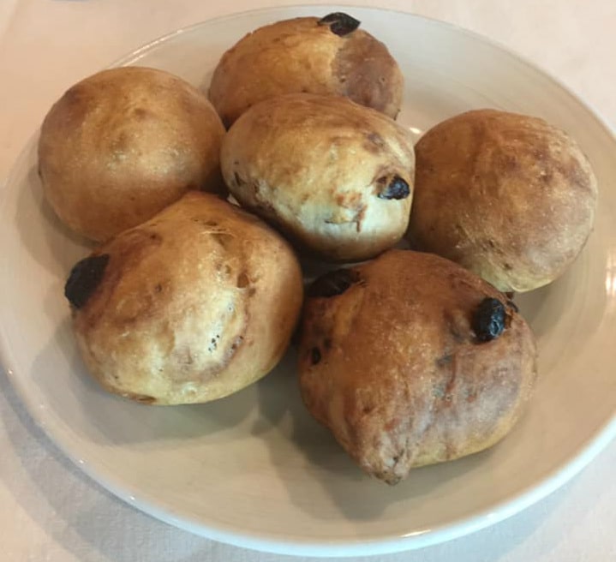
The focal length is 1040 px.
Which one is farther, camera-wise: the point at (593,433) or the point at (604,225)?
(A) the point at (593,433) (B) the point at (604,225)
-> B
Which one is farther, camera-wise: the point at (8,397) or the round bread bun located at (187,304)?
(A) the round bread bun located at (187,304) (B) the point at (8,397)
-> B
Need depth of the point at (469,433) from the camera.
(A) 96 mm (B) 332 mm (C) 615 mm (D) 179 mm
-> B
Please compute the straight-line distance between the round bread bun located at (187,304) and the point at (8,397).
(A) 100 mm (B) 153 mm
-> A
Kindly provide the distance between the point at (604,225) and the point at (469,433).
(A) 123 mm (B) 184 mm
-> A
